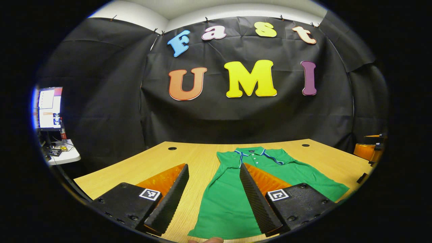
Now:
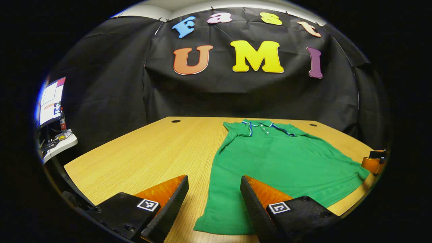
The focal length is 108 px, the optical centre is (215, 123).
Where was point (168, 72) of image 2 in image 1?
[164, 95]
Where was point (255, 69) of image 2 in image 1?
[249, 93]
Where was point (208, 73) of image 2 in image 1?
[203, 99]
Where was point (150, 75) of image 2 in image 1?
[146, 96]
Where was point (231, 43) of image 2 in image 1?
[225, 65]
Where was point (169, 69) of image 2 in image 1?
[165, 93]
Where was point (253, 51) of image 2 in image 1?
[247, 73]
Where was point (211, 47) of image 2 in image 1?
[205, 70]
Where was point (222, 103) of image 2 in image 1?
[217, 129]
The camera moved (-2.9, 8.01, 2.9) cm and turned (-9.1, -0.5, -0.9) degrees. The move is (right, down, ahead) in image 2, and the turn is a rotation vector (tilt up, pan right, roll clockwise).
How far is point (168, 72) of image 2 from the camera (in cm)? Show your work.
In image 1: (164, 95)
Lens distortion: too large to triangulate
Depth by eye: about 65.7 cm
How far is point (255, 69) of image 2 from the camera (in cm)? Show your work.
In image 1: (249, 93)
Lens distortion: too large to triangulate
Depth by eye: about 56.8 cm
